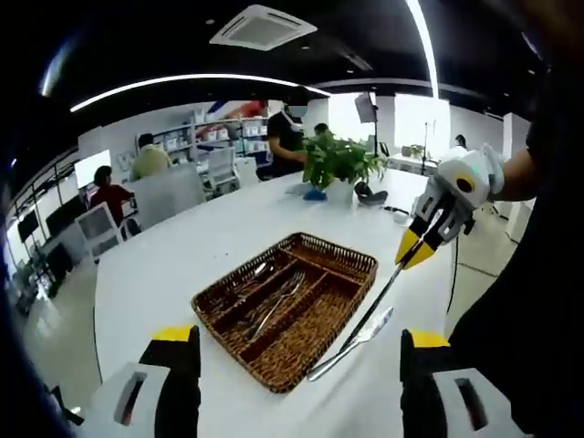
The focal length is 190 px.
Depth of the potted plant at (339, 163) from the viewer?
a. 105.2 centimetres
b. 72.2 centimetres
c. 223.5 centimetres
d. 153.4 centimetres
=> b
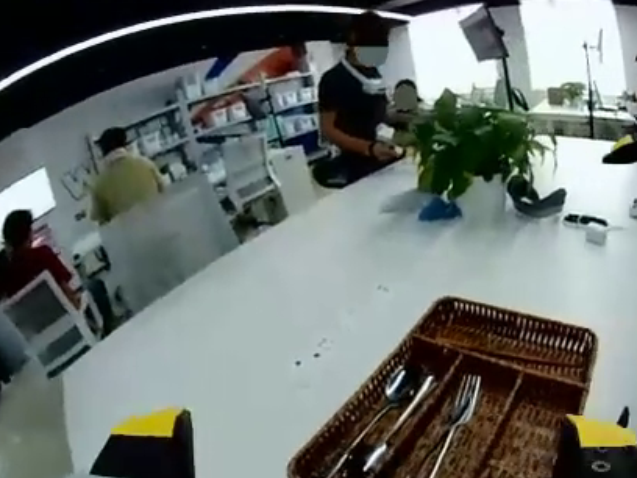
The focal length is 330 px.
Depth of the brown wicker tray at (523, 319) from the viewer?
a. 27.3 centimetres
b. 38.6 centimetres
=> b
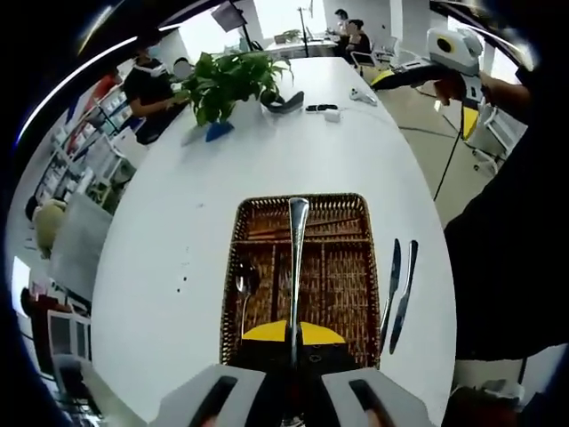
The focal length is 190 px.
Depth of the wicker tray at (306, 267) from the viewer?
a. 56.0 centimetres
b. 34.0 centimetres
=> b
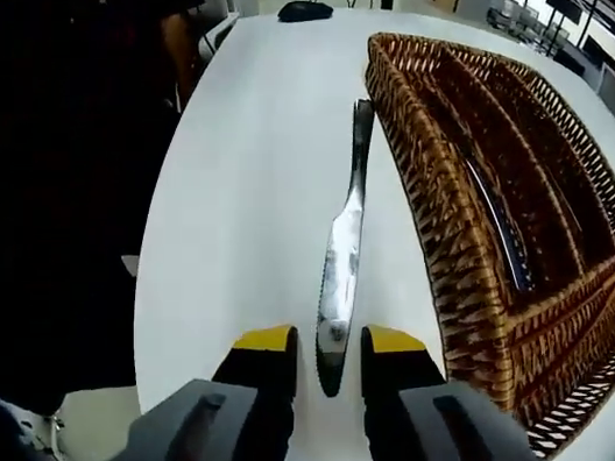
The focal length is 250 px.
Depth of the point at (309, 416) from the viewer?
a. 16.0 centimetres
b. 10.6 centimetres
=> b
